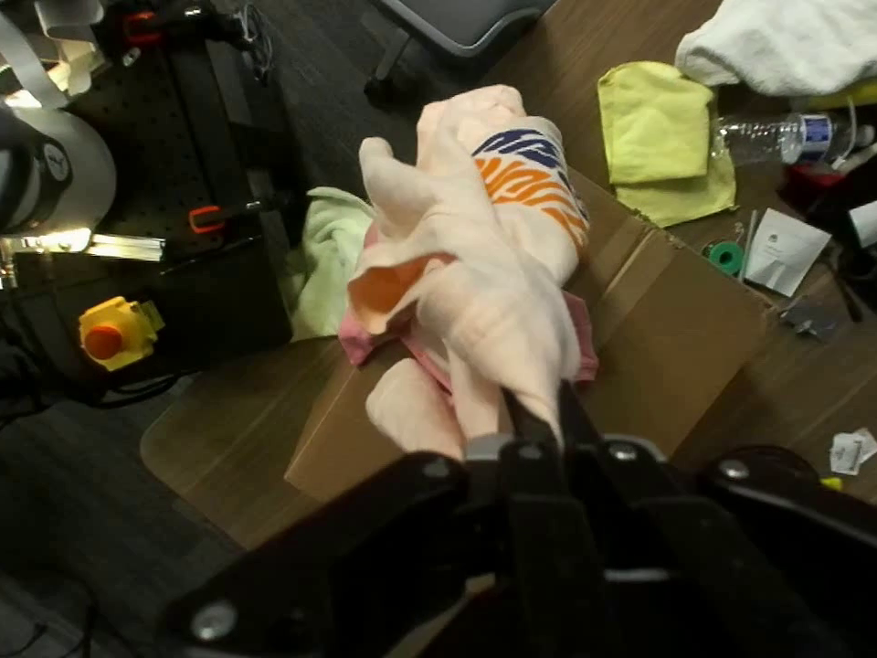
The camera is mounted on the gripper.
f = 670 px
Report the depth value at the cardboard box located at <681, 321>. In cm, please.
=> 71.4 centimetres
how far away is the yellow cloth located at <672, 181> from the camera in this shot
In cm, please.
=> 92.7 centimetres
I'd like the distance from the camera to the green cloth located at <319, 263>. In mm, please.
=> 946 millimetres
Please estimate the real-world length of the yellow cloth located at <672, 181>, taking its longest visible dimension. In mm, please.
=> 224 millimetres
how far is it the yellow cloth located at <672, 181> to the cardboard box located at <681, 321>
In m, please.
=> 0.299 metres
